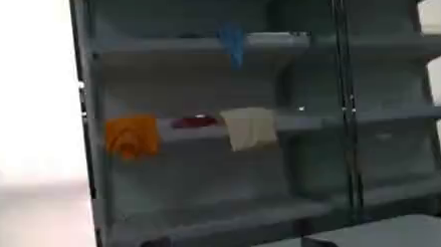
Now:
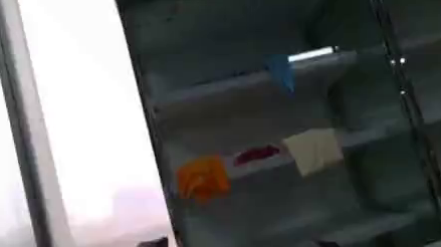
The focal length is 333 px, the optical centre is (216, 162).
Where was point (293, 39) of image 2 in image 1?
[253, 15]
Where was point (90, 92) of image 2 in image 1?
[30, 24]
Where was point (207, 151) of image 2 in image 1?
[147, 111]
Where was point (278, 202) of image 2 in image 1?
[210, 174]
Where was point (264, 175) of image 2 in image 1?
[201, 145]
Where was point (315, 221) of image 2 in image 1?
[243, 198]
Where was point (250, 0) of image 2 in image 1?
out of view
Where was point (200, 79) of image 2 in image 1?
[152, 35]
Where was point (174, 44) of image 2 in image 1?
out of view
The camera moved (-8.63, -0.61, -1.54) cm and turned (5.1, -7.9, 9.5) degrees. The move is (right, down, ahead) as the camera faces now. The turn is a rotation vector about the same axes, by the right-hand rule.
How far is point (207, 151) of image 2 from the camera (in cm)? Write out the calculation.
In image 1: (147, 111)
Lens distortion: small
Without the rotation = (147, 111) rotated by (-5.1, 7.9, -9.5) degrees = (189, 150)
Parallax in x = 189 - 207 = -18 px
Pixels from centre = 189 - 216 = -27 px
Depth = (focal length × move right - pixels from centre × move ahead) / parallax = (333 × (-8.63) - (-27) × (-1.54)) / (-18) = (-2873.79 - 41.58) / (-18) = -2915.37 / (-18) = 162.0 cm
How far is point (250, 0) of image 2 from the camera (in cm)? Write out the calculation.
In image 1: out of view, so can't triangulate
Depth by eye ≈ 144.5 cm
